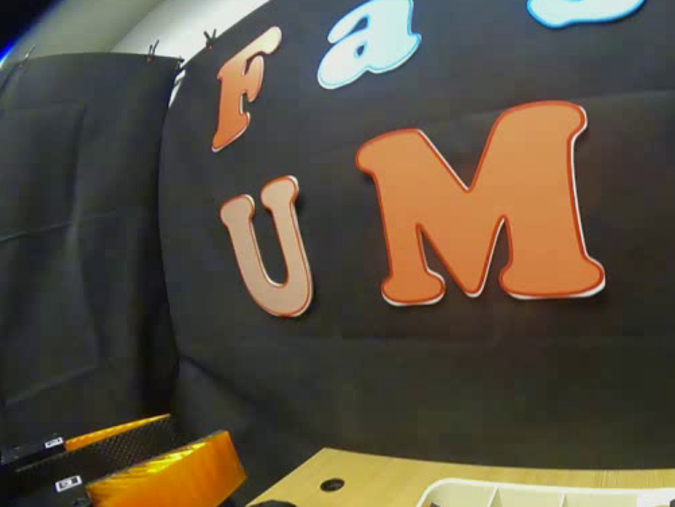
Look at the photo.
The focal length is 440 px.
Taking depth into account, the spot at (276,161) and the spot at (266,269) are 0.256 metres apart.
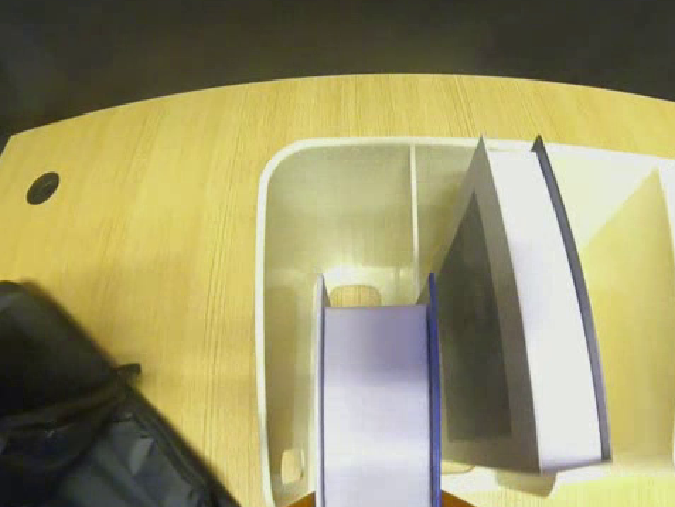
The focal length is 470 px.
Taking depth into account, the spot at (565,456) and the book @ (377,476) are 0.068 metres apart.
